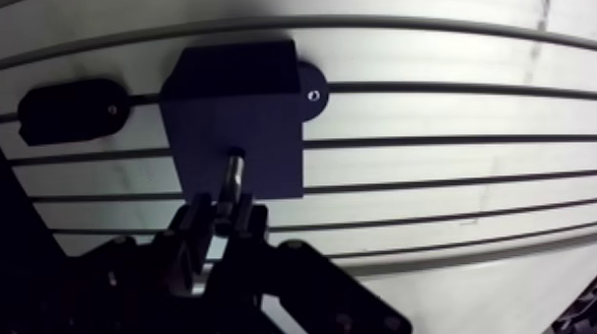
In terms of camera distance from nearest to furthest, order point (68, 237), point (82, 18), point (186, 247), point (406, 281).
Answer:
point (186, 247)
point (82, 18)
point (68, 237)
point (406, 281)

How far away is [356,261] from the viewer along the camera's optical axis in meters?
0.403

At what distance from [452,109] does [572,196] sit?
9.18 inches

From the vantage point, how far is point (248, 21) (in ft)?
0.773

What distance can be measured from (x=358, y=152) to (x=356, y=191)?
0.147 ft

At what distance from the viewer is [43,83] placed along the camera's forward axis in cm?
24.0

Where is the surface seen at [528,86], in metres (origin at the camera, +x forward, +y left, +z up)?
(0.267, -0.192, 0.068)

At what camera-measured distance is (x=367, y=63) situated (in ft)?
0.824

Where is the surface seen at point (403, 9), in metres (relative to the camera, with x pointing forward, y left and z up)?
(0.224, -0.069, 0.103)

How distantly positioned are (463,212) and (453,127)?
0.369ft

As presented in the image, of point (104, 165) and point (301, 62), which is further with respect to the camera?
point (104, 165)

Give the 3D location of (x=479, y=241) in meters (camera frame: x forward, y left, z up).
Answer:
(0.402, -0.213, -0.088)

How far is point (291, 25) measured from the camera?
0.771ft

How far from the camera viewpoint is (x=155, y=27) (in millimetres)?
223

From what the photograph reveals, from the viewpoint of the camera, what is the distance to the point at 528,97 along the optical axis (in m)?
0.272

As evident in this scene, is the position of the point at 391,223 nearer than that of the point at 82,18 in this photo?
No

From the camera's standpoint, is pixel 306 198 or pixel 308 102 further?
pixel 306 198

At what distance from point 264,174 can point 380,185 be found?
0.148 metres

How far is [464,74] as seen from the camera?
0.257 meters

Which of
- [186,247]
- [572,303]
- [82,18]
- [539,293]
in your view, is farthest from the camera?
[572,303]

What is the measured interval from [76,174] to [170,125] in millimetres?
175

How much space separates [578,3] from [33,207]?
540 millimetres

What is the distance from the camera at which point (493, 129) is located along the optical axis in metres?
0.293
